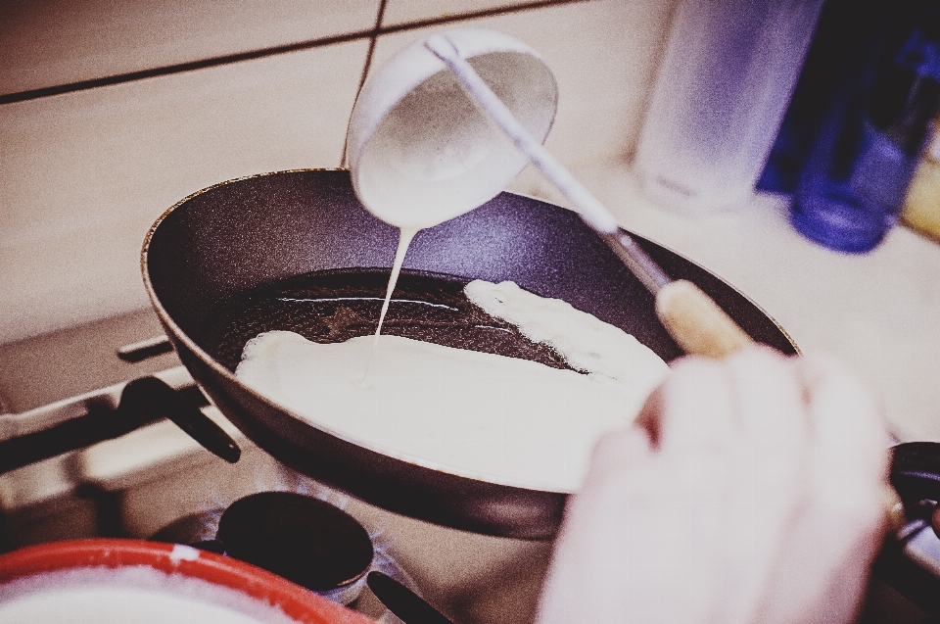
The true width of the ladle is 81 millimeters.
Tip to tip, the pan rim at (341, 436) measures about 228 millimeters.
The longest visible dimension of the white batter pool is 180 millimeters.
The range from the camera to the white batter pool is 534 millimeters.
